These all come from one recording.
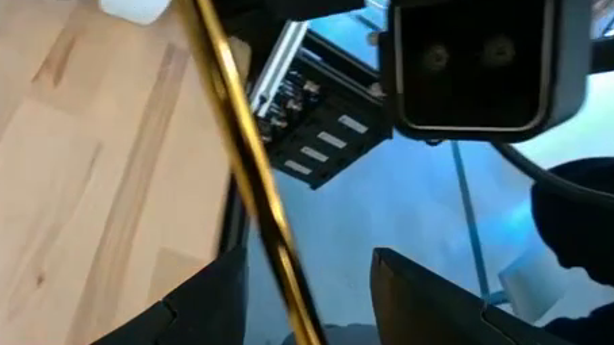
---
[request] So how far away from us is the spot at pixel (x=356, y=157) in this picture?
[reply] 69.1 cm.
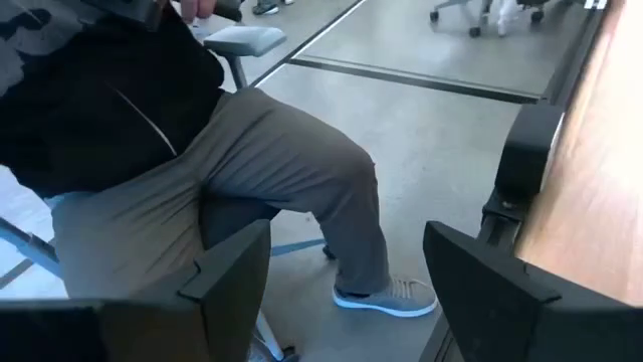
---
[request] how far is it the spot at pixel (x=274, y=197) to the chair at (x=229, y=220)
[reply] 11.9 cm.
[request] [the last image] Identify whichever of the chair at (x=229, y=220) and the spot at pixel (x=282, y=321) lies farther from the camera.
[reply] The spot at pixel (x=282, y=321).
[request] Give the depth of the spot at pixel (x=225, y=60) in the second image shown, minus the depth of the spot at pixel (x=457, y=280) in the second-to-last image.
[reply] -117.8 cm.
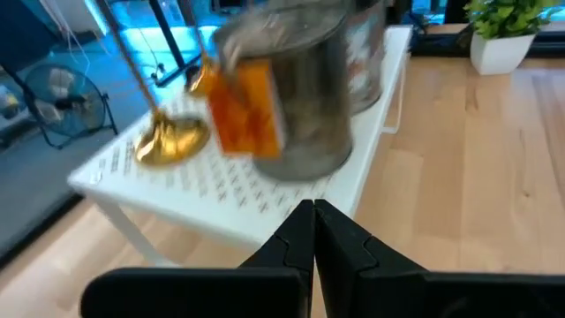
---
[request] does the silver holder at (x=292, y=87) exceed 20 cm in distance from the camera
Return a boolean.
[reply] False
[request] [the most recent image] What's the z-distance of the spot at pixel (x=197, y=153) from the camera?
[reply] 23.4 cm.
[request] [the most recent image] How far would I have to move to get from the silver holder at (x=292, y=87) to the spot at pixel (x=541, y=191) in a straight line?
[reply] 35.6 cm.
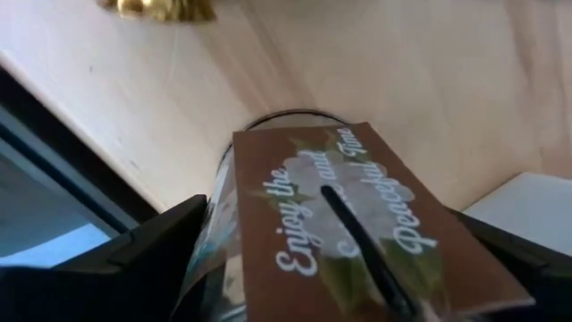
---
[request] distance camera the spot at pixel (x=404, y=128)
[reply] 12.3 cm.
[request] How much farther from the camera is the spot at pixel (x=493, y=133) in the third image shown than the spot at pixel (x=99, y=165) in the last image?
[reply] 27.6 cm.
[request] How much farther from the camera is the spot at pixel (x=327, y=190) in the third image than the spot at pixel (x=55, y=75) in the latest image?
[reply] 7.5 cm.
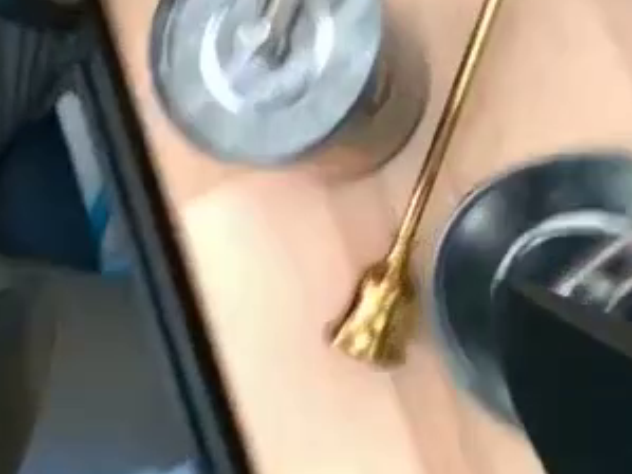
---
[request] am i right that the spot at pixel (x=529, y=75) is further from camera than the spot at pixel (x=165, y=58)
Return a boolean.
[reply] True
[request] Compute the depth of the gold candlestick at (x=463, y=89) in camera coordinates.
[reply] 24.9 cm.
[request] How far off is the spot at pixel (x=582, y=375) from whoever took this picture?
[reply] 9.2 cm.
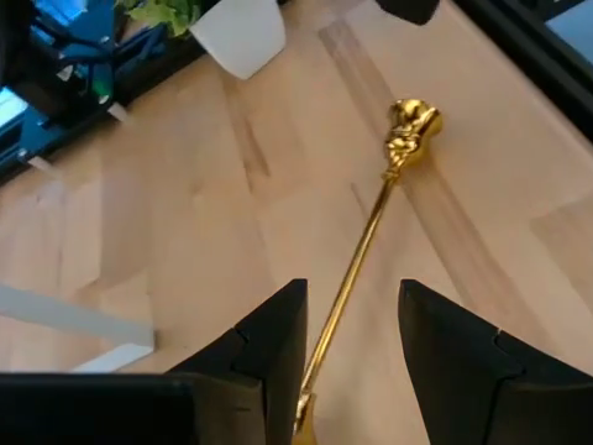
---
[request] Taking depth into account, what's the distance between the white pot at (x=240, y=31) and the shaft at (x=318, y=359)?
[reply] 25.3 cm.
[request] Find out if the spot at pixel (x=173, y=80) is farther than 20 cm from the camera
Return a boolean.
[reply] True
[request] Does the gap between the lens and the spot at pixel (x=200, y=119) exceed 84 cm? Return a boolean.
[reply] False
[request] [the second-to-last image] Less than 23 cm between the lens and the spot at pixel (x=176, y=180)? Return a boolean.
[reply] False
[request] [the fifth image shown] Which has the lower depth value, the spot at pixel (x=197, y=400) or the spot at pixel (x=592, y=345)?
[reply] The spot at pixel (x=592, y=345).
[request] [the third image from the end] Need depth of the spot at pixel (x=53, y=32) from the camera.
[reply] 10.1 cm.
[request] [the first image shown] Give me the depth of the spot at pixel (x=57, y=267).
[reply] 29.6 cm.
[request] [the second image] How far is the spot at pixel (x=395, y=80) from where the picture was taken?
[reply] 184.2 cm.
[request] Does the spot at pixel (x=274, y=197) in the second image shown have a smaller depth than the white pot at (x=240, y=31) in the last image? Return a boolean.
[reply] False
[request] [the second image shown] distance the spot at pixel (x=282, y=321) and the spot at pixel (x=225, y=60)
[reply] 81.5 cm.
